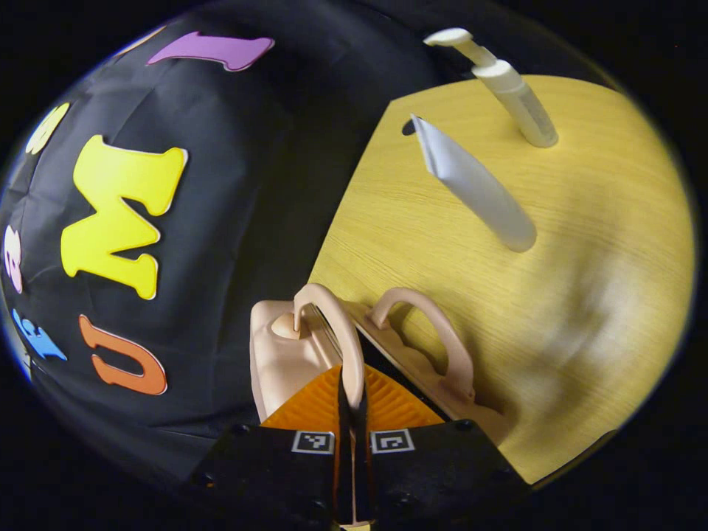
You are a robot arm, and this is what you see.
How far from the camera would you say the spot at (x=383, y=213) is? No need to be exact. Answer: roughly 0.33 meters
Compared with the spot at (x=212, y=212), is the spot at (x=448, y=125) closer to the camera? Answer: yes
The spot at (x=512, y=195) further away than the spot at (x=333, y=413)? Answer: yes
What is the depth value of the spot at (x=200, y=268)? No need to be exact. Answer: roughly 0.33 meters
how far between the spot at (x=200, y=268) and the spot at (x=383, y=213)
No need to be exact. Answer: roughly 0.31 meters
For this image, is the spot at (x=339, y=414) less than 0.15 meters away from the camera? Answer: yes
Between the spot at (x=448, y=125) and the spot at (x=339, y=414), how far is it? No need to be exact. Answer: roughly 0.37 meters
